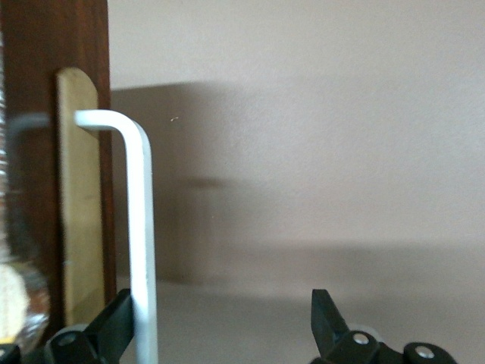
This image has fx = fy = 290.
To line the gripper up with the handle @ (141, 227), it should move 1.5 inches to the left and 1.8 inches up.
